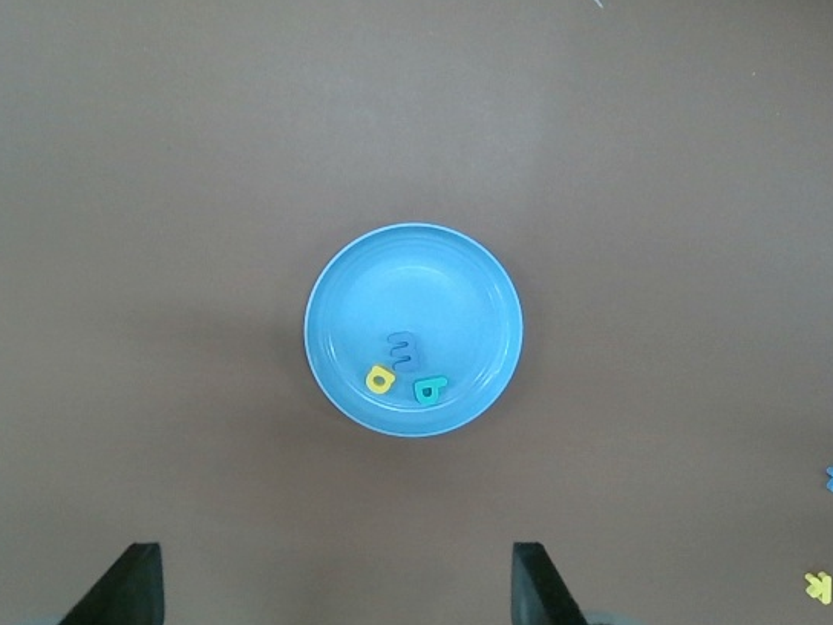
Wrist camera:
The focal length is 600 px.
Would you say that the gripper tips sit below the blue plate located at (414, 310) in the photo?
yes
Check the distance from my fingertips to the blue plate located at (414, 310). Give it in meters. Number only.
0.399
